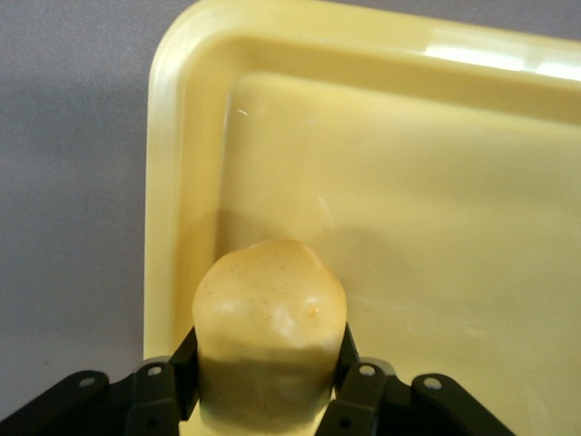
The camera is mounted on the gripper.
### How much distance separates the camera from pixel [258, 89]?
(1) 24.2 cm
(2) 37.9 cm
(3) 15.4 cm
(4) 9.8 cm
3

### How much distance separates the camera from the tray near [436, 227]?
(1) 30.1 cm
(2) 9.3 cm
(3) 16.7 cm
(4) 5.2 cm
3

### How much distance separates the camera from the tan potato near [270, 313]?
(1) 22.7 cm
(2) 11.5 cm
2

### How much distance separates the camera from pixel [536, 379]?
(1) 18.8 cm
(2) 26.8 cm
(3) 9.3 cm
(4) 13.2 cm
1

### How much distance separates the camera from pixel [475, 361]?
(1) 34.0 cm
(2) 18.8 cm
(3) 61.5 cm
2

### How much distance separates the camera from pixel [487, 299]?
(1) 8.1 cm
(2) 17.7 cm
2

